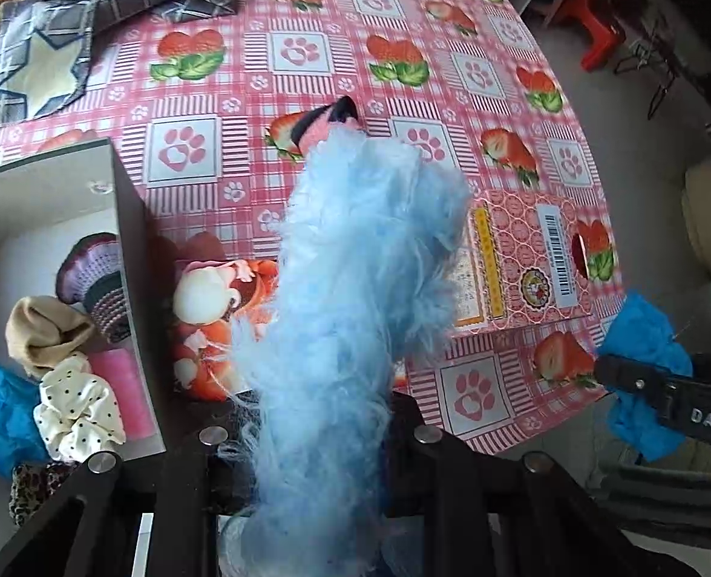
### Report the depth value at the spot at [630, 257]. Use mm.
1318 mm.

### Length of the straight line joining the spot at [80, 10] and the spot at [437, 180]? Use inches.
17.0 in.

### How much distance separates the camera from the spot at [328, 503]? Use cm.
7.1 cm.

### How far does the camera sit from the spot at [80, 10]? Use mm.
228 mm.

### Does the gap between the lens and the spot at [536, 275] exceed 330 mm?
No.

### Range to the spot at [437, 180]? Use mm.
97 mm.

